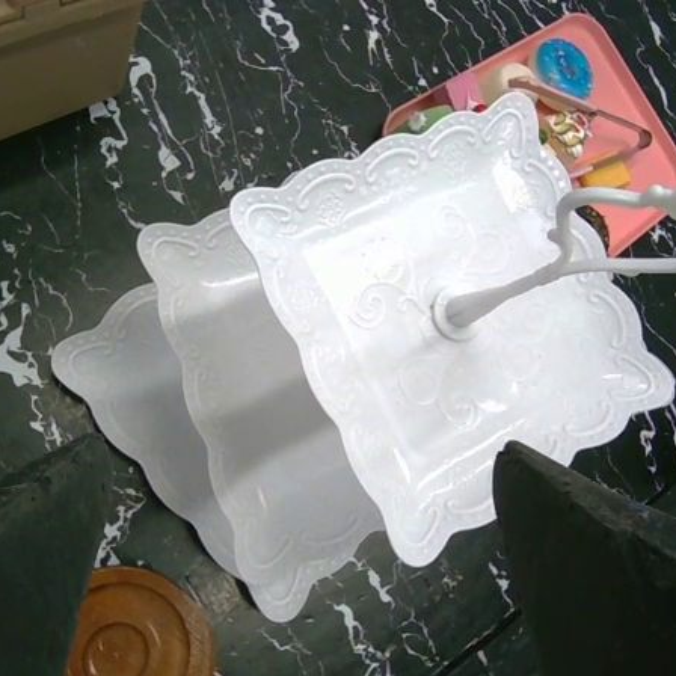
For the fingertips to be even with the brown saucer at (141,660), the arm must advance 3.8 centimetres.
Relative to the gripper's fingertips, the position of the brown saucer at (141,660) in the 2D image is lower.
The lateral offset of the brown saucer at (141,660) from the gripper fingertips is 10.3 centimetres left.
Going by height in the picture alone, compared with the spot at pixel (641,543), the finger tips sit higher.
